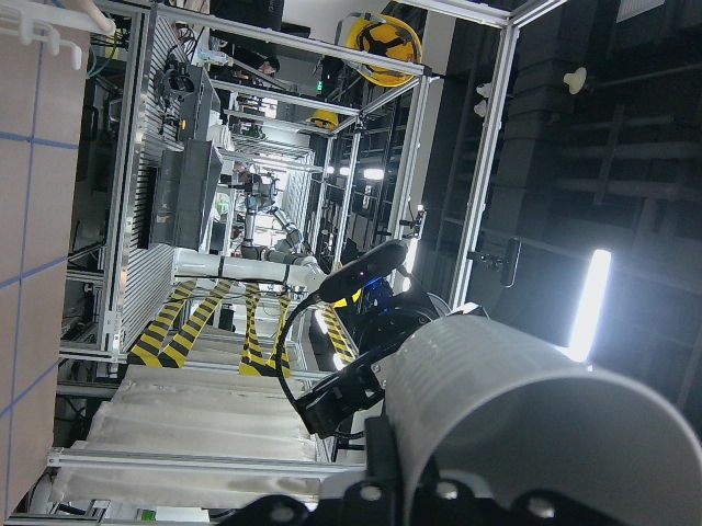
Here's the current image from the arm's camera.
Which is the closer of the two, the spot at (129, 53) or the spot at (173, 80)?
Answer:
the spot at (129, 53)
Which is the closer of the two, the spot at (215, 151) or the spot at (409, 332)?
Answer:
the spot at (409, 332)
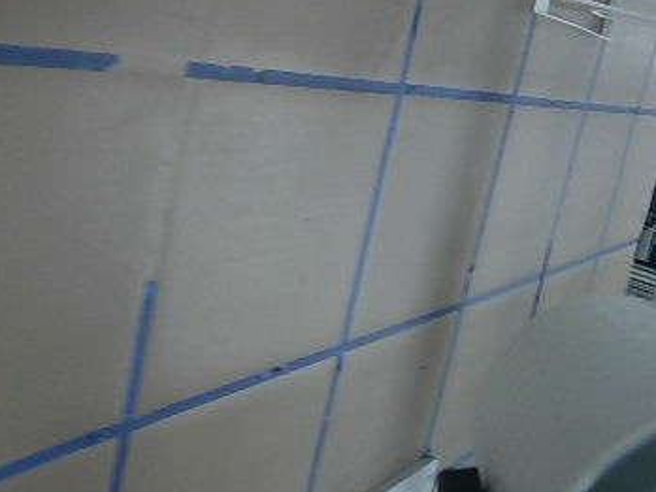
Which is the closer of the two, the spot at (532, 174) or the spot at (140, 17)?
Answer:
the spot at (140, 17)
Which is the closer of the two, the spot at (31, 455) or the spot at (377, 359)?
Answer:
the spot at (31, 455)
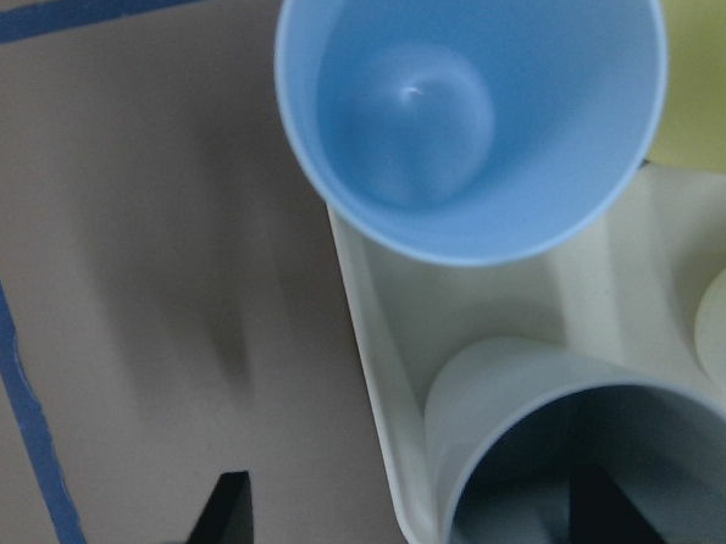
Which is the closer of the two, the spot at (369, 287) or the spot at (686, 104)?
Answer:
the spot at (686, 104)
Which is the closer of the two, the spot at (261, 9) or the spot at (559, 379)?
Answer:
the spot at (559, 379)
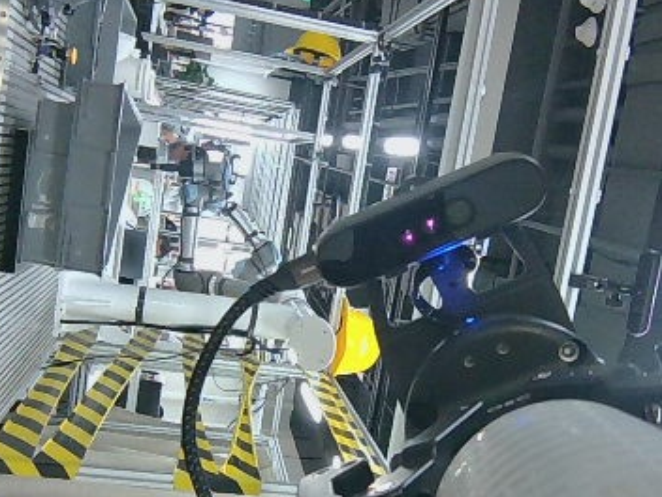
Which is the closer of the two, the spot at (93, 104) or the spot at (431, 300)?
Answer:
the spot at (431, 300)
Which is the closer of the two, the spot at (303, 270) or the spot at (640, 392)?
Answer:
the spot at (640, 392)
